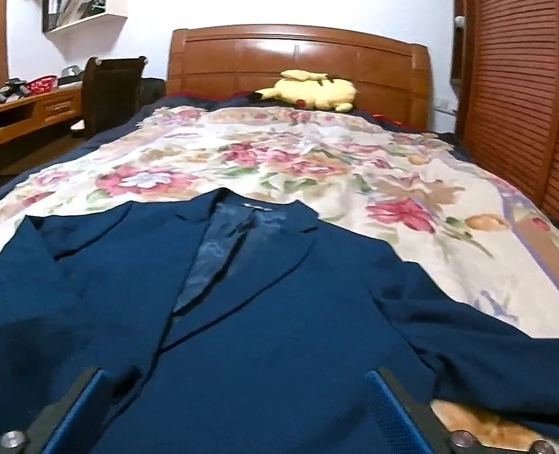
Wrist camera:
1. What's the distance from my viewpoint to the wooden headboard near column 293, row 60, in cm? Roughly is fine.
The camera is 167 cm from the wooden headboard near column 293, row 60.
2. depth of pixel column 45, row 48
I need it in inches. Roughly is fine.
Close to 60 in.
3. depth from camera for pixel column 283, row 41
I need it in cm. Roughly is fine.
164 cm or so.
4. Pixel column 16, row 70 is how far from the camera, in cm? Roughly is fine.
Roughly 150 cm.
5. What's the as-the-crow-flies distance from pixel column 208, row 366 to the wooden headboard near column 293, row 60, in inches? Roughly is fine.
The distance is about 70 in.
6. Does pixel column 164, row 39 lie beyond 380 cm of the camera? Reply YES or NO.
NO
